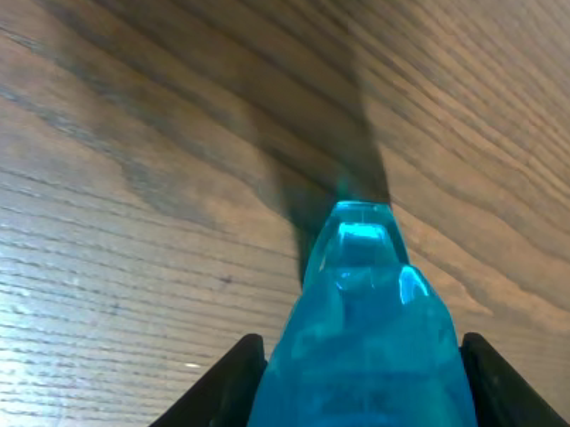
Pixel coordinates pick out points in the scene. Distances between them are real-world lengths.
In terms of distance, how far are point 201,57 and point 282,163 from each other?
0.05 metres

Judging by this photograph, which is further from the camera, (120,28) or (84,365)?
(84,365)

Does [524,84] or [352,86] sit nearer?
[352,86]

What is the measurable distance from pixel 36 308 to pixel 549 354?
292mm

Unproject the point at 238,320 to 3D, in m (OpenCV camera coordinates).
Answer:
(-0.017, 0.041, 0.183)

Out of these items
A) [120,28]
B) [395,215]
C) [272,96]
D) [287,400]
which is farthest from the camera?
[395,215]

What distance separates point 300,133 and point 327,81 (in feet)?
0.07

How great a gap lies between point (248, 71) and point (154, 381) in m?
0.12

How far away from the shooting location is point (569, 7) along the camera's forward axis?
203 millimetres

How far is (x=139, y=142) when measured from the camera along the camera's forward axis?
149 millimetres

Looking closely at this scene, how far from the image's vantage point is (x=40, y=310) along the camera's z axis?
154 mm

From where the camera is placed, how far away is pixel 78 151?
14.3cm

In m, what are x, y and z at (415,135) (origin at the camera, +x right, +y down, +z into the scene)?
(0.055, -0.033, 0.189)

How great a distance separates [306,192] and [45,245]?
0.09m

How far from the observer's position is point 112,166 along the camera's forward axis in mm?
148

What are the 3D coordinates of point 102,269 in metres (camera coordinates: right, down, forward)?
(-0.058, 0.018, 0.158)

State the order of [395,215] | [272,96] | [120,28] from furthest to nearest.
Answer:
1. [395,215]
2. [272,96]
3. [120,28]

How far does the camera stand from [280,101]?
162 millimetres

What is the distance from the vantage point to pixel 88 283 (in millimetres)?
157

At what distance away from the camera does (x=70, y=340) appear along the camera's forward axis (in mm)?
161

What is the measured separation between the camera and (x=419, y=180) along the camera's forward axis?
0.20 meters

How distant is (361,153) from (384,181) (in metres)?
0.02

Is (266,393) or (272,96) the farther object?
(272,96)
